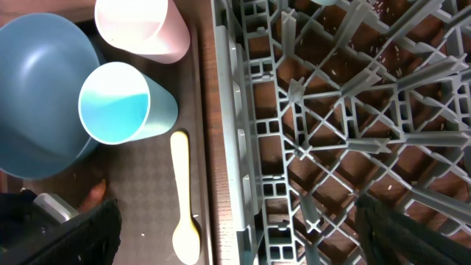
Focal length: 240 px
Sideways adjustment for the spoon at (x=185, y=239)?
0.057 metres to the left
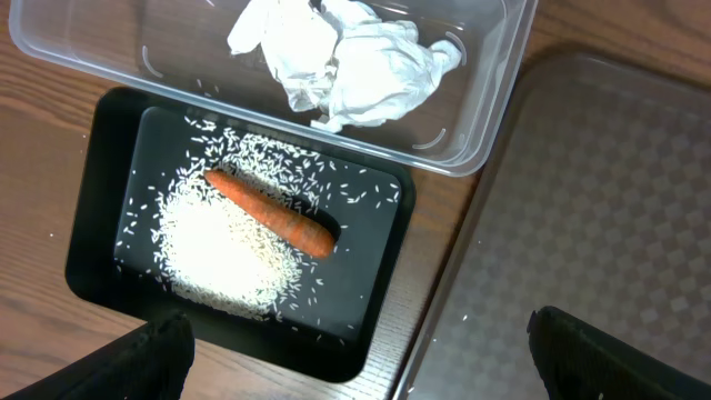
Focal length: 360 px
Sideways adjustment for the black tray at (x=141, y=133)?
0.202 metres to the left
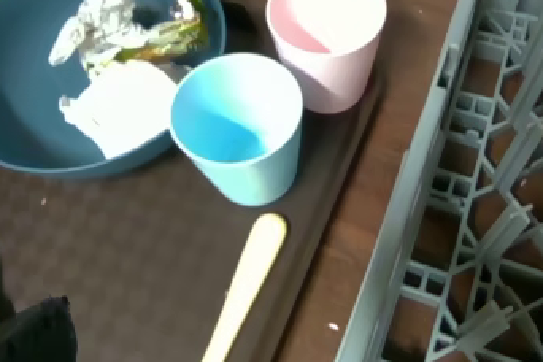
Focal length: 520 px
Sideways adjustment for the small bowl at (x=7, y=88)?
0.241 metres to the left
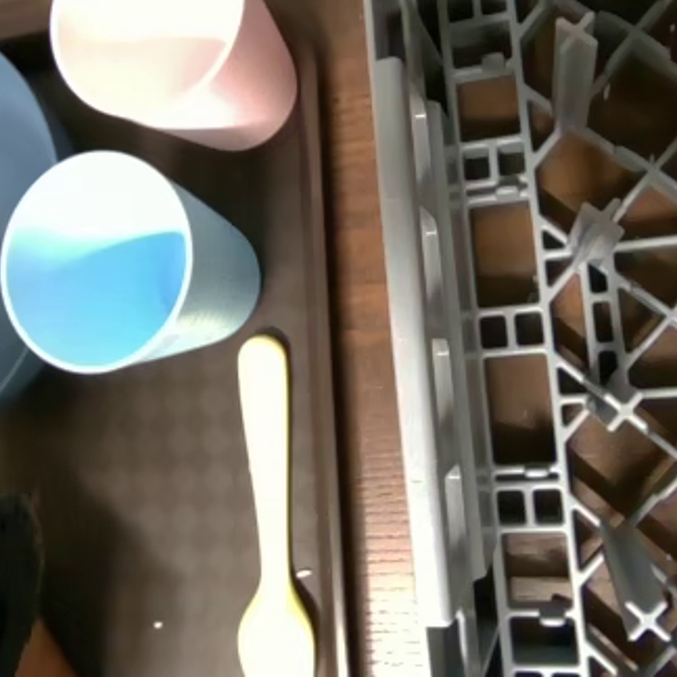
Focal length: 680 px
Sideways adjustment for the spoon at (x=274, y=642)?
0.036 metres to the left
